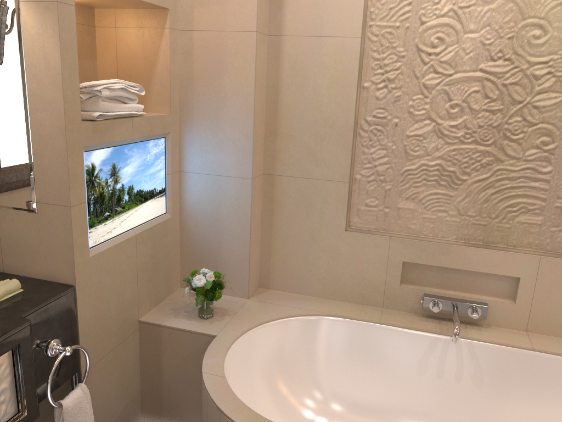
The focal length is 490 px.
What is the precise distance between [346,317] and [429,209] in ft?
2.05

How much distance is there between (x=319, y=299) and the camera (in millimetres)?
2424

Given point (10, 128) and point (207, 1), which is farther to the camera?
point (207, 1)

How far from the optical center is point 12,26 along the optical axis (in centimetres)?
153

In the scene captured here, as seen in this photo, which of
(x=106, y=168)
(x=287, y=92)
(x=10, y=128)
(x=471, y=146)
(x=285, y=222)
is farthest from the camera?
(x=285, y=222)

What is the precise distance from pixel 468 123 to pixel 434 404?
122 cm

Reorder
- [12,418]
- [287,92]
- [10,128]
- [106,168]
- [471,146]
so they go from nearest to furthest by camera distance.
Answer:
[12,418] → [10,128] → [106,168] → [471,146] → [287,92]

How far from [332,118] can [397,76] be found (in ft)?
1.10

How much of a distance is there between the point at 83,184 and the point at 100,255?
0.29 meters

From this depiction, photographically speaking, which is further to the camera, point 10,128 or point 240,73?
point 240,73

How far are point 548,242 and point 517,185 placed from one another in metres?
0.29

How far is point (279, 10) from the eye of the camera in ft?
7.14

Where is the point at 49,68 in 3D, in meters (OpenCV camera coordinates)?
(-0.73, -0.45, 1.53)

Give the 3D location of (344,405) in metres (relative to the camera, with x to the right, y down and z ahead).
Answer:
(0.29, 0.88, 2.20)

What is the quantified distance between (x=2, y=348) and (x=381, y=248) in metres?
1.58

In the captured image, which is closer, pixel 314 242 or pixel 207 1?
pixel 207 1

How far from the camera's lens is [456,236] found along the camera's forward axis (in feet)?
7.25

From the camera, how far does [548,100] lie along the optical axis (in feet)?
6.51

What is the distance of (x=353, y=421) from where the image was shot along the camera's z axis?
2.17m

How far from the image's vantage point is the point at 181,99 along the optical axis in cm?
225

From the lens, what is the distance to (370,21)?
2.10 metres

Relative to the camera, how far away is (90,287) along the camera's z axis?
179cm

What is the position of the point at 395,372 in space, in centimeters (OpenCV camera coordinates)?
(51, 72, 218)
